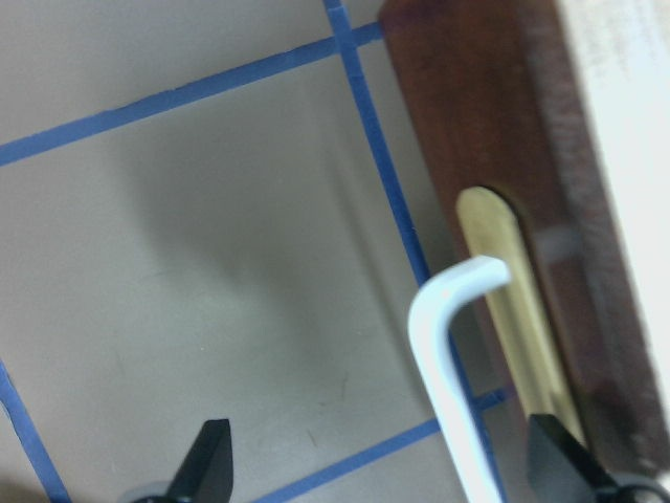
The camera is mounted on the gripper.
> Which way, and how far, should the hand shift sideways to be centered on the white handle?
right 29 millimeters
